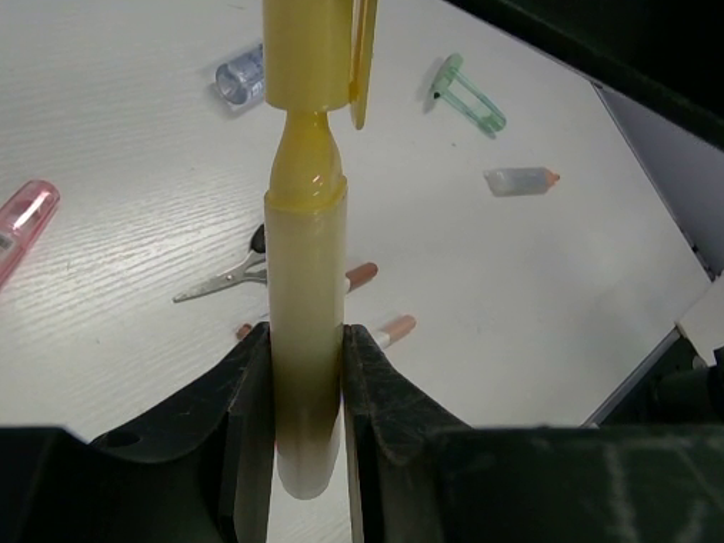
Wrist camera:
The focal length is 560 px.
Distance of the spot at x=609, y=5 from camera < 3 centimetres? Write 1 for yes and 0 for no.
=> 0
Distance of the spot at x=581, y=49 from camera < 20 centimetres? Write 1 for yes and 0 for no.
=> 1
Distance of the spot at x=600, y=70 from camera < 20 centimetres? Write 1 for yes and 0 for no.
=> 1
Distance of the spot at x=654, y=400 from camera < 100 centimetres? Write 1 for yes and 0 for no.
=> 1
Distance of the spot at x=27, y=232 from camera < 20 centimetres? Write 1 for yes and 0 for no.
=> 0
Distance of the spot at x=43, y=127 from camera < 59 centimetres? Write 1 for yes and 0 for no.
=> 1
